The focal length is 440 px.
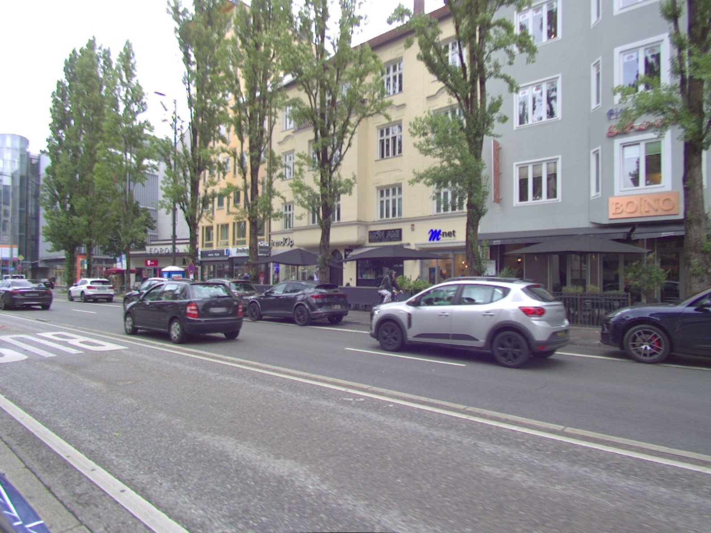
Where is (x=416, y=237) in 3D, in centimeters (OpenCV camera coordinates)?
(352, -160, 2562)

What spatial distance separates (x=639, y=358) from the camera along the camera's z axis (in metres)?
8.61

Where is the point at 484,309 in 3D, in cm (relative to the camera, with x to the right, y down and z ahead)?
(234, 77, 807)

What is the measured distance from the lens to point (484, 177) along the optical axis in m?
16.8

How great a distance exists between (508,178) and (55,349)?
20.0 m

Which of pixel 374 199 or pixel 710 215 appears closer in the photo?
pixel 710 215

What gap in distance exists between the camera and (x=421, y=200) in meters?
25.4

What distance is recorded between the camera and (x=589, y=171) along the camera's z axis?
1980 cm

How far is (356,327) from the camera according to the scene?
594 inches

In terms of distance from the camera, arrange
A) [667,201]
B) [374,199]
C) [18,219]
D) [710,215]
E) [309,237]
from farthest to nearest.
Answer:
[18,219] → [309,237] → [374,199] → [667,201] → [710,215]

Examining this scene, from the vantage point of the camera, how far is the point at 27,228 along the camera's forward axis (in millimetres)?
70494

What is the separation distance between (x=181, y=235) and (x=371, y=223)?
35.0m

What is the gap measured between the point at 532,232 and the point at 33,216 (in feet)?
280

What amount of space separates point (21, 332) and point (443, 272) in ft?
62.1

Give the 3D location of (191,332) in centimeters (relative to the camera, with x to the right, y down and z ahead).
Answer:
(-352, 137, 947)

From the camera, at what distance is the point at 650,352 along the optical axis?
27.7ft

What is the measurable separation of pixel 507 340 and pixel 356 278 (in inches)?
823

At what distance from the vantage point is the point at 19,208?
226ft

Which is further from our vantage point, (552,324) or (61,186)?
(61,186)

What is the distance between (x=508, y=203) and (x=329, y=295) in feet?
39.1

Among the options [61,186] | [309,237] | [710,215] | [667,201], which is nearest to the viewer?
[710,215]

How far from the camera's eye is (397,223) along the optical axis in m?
26.4

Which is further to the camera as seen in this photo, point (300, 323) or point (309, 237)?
point (309, 237)
